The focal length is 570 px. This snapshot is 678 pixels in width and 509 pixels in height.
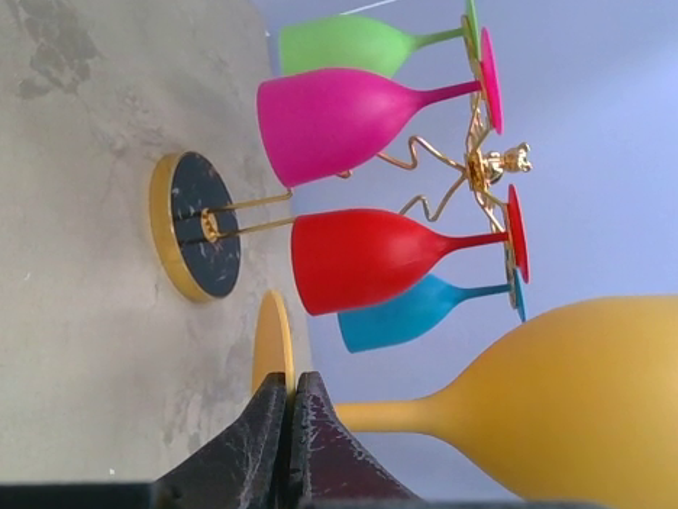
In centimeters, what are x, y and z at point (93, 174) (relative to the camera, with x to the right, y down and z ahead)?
(-19.4, -6.3, 44.2)

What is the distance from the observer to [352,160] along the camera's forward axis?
0.43 m

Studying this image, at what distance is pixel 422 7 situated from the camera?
3.192 ft

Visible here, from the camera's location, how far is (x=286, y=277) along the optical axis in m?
0.86

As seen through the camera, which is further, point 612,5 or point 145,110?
point 612,5

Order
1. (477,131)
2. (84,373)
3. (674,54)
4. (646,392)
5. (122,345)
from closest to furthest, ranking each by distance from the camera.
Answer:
1. (646,392)
2. (84,373)
3. (122,345)
4. (477,131)
5. (674,54)

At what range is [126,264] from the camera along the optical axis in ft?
1.52

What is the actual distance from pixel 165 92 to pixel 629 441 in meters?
0.55

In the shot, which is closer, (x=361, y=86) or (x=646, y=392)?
(x=646, y=392)

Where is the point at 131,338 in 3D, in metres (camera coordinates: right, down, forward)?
(-0.170, 0.069, 0.451)

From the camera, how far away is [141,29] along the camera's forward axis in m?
0.56

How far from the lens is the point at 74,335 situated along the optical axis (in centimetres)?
38.7

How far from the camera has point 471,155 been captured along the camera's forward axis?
0.49m

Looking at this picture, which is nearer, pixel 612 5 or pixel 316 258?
pixel 316 258

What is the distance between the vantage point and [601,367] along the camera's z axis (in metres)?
0.17

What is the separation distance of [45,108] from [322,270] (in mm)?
230

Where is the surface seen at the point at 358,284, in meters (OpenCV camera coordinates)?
(0.014, 0.023, 0.421)

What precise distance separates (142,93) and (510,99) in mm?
603

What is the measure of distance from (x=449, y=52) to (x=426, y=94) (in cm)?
58.1

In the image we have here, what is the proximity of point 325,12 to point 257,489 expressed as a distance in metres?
1.02

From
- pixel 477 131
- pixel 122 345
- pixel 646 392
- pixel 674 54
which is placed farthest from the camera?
pixel 674 54

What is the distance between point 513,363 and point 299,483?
0.381 ft

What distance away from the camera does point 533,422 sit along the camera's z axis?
0.17m
